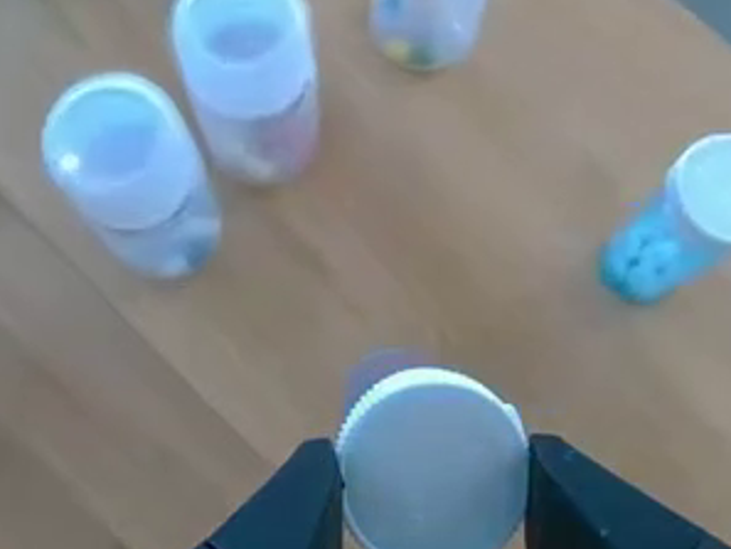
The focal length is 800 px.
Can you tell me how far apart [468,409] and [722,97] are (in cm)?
20.0

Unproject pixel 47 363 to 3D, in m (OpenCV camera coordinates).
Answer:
(-0.148, 0.042, 0.368)

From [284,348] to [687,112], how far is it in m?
0.147

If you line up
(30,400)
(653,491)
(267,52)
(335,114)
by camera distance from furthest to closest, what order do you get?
(30,400) > (335,114) > (653,491) > (267,52)

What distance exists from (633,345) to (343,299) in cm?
8.7

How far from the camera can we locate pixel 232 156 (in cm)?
21.6

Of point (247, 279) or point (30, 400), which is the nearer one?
point (247, 279)

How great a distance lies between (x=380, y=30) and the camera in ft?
0.818

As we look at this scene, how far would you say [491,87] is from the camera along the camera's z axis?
256 mm

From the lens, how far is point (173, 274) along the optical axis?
22.5 centimetres

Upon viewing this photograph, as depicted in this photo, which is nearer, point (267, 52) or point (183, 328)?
point (267, 52)

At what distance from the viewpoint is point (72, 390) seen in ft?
1.197

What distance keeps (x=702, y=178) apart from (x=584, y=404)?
78 millimetres

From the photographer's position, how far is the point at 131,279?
232 mm

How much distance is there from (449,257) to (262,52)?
0.277 ft

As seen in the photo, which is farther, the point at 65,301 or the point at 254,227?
the point at 65,301

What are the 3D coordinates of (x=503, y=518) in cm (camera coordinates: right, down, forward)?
(1.8, 3.2, 10.1)

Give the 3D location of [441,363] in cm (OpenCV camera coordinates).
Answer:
(2.2, 2.6, 23.0)

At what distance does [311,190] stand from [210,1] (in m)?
0.069

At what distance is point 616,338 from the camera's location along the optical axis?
0.769ft

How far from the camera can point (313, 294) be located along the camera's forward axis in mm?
234

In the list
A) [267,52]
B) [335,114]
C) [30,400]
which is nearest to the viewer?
[267,52]

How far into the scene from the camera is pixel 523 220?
244 mm
